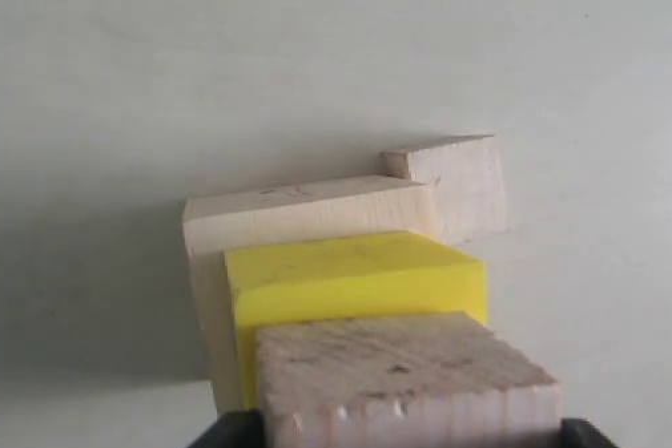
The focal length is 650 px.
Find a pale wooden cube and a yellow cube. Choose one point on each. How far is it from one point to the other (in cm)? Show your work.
Pale wooden cube: at (413, 426), depth ≈ 10.1 cm
Yellow cube: at (386, 273), depth ≈ 15.3 cm
Difference in the image plane ≈ 2.5 cm
Depth difference = 15.3 − 10.1 = 5.2 cm
Straight-line distance = √(difference in the image plane² + depth difference²) = √(2.5² + 5.2²) = 5.8 cm
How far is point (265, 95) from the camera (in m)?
0.267
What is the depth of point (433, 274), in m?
0.156
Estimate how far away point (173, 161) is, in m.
0.262
